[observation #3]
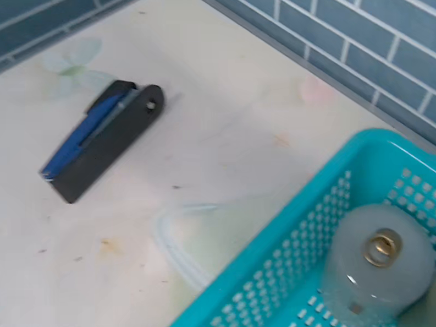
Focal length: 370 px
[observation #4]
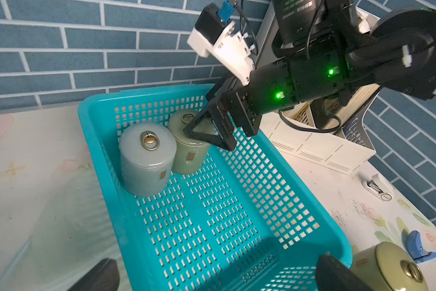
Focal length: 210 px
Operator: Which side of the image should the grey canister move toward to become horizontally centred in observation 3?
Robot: Left
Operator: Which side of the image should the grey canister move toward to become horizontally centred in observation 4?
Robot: Right
